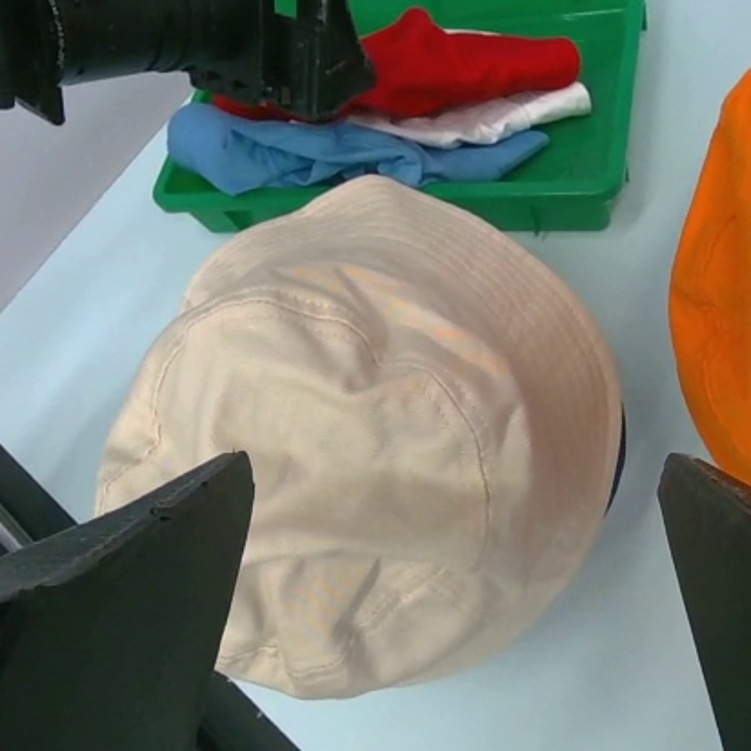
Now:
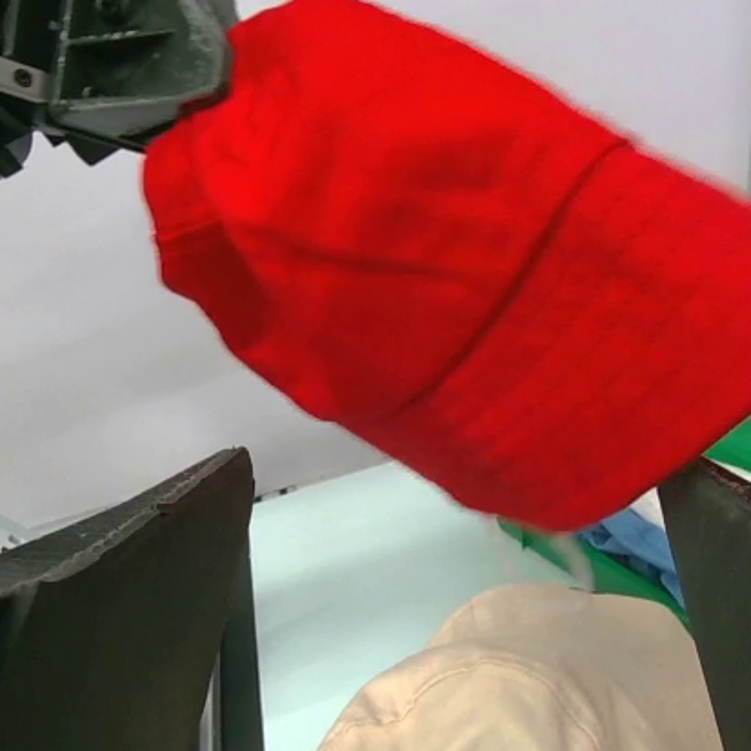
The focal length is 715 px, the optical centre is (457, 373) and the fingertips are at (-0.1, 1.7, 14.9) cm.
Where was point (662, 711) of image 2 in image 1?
[409, 263]
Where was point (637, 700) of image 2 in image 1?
[375, 265]
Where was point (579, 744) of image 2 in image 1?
[331, 335]
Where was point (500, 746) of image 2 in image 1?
[253, 389]
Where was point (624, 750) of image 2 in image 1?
[383, 314]
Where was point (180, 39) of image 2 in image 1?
out of view
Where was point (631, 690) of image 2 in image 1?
[364, 259]
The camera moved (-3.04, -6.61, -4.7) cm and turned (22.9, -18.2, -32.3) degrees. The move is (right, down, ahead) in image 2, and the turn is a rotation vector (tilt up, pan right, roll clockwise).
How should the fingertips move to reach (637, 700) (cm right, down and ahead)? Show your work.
Same point in image 1: (375, 265)
Lens distortion: small
With the camera's turn undone = (375, 265) rotated by (-22.9, 18.2, 32.3) degrees = (587, 580)
Parallax in y = 580 − 700 = -120 px
Pixels from centre = 580 − 373 = 207 px
Depth = (focal length × move down − pixels from centre × move ahead) / parallax = (715 × (-6.61) − 207 × (-4.7)) / (-120) = (-4726.15 − (-972.9)) / (-120) = -3753.25 / (-120) = 31.3 cm
Right of the camera ≈ 8.0 cm
Down from the camera ≈ 14.6 cm
Offset = (right, down, depth) − fingertips = (8.0, 14.6, 31.3) − (-0.1, 1.7, 14.9) = (8.1, 12.9, 16.4) cm
Between the fingers? no
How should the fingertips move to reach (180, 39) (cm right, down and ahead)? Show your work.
Same point in image 1: out of view, so can't triangulate
Estimated depth ≈ 20.8 cm
Right of the camera = (x − centre x) × depth / focal length = (180 − 457) × 20.8 / 715 = -8.1 cm
Down from the camera = (y − centre y) × depth / focal length = (39 − 373) × 20.8 / 715 = -9.7 cm
Offset = (right, down, depth) − fingertips = (-8.1, -9.7, 20.8) − (-0.1, 1.7, 14.9) = (-8.0, -11.4, 5.9) cm
Between the fingers? no
